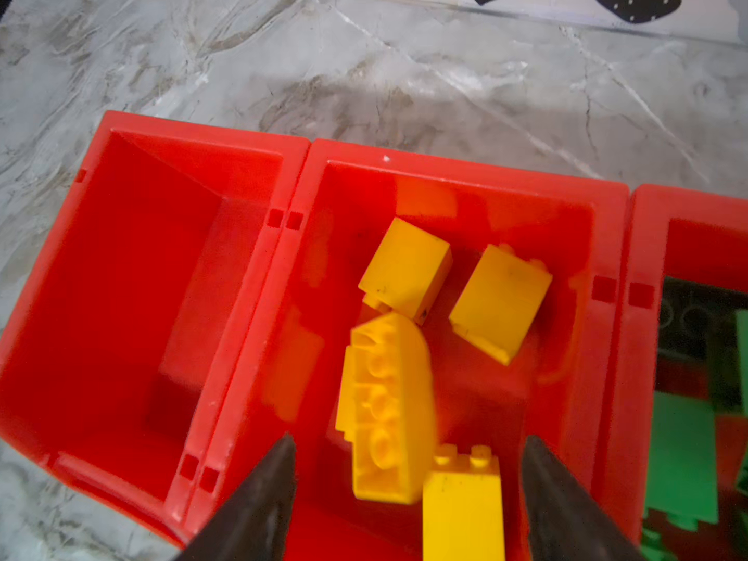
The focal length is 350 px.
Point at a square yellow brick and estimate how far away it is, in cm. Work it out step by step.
Pixel: (463, 493)
Endpoints: (422, 508), (502, 508)
Apparent size = 502 - 422 = 80 px
True size ≈ 3.1 cm
Distance from the camera = focal length * true size / apparent size = 350 * 3.1 / 80 = 13.6 cm
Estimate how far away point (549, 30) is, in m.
0.225
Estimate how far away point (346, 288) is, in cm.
17.9
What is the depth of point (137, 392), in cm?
21.1
